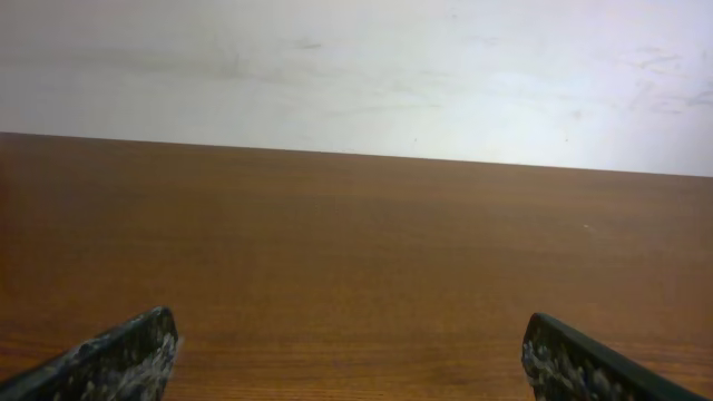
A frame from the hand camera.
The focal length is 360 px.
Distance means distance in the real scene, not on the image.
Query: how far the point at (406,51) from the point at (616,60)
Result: 334 mm
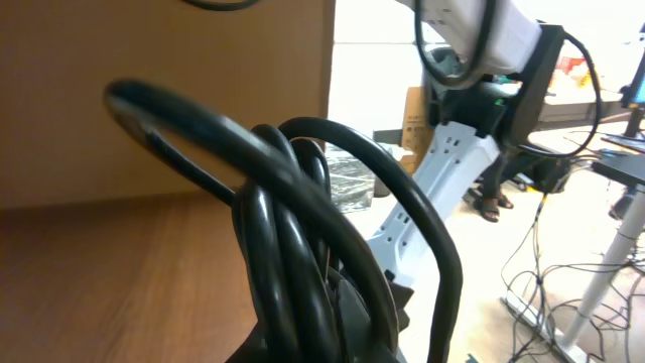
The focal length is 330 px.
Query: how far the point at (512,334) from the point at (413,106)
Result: 1781 mm
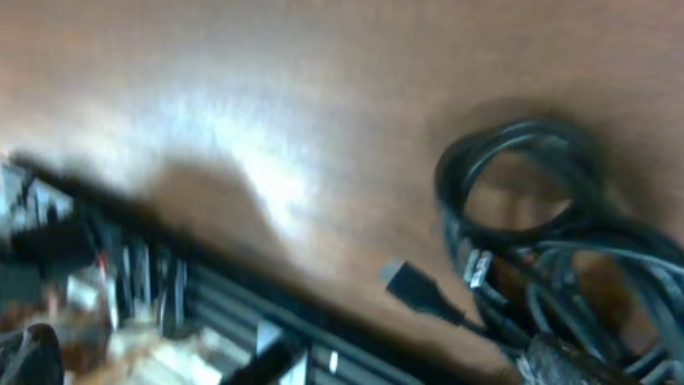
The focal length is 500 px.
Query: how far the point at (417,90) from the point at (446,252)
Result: 96 mm
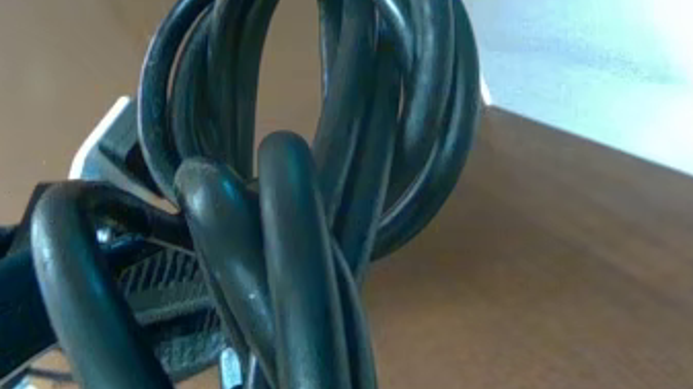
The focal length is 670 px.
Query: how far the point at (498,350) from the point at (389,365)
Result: 118 mm
